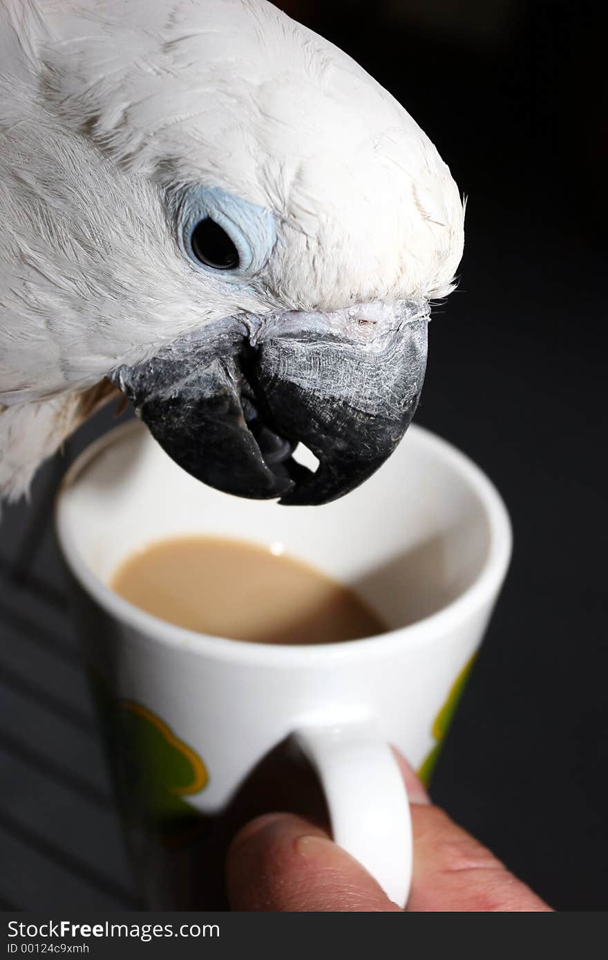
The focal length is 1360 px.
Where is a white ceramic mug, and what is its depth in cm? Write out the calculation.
Position in the image: (272, 687)
Edge pixels: (80, 626), (479, 641)
Size in pixels = sqrt((479 - 80)^2 + (641 - 626)^2) = 399 px
True size ≈ 7.7 cm
Depth = focal length * true size / size in pixels = 1360 * 7.7 / 399 = 26.2 cm
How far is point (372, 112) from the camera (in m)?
0.222
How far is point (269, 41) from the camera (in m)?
0.223
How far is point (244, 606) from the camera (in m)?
0.296
